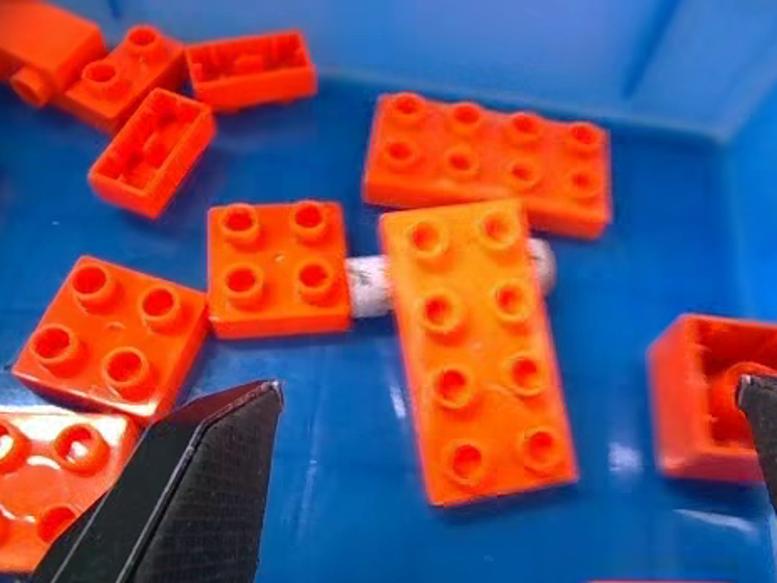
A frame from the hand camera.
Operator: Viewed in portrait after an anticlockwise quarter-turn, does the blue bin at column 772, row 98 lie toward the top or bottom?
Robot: top
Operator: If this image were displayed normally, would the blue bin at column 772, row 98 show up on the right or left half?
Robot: right
